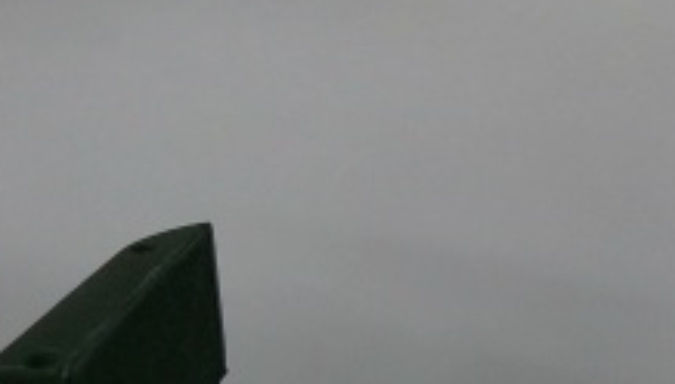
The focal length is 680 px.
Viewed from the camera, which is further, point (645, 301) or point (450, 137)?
point (450, 137)

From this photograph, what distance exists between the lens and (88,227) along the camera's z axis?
216mm

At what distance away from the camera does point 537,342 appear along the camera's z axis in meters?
0.183

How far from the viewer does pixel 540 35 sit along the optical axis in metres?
0.301

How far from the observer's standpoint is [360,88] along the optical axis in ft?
0.882

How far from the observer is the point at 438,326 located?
0.615 feet

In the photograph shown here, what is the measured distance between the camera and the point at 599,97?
0.874 ft

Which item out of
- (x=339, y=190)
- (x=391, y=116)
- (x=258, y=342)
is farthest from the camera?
(x=391, y=116)

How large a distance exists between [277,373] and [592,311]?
0.092m

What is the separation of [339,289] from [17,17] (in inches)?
7.73

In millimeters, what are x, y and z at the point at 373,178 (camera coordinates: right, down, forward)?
(13, -5, 232)

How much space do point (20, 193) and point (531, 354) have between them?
165 mm

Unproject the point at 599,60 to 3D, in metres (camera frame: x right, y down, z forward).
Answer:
(0.116, -0.059, 0.286)

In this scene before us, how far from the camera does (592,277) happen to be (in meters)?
0.199

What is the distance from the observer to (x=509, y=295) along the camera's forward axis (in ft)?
0.639

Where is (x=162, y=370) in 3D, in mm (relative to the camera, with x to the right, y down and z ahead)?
(-20, 21, 82)

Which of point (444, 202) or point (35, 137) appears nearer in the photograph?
point (444, 202)

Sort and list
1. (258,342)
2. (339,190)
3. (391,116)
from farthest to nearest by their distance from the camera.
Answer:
(391,116) > (339,190) > (258,342)

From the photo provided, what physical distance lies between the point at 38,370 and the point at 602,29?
0.979ft

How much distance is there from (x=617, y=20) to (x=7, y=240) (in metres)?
0.270

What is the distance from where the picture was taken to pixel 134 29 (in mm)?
298

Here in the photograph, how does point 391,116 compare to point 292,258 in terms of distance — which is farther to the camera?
point 391,116

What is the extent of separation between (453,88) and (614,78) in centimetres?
7.2
